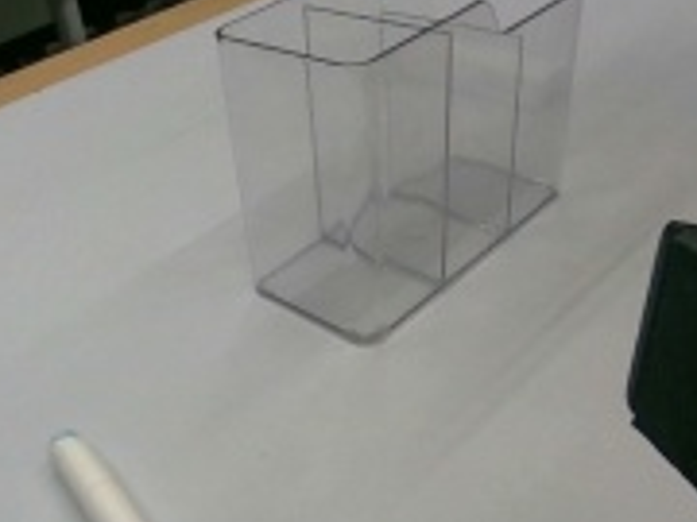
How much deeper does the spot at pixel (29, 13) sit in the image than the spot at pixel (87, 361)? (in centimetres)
162.8 cm
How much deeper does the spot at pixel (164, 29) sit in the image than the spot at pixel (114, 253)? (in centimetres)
27.8 cm
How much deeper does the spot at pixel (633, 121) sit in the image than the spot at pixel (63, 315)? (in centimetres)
10.0 cm
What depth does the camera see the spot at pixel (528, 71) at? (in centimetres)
30.6 cm
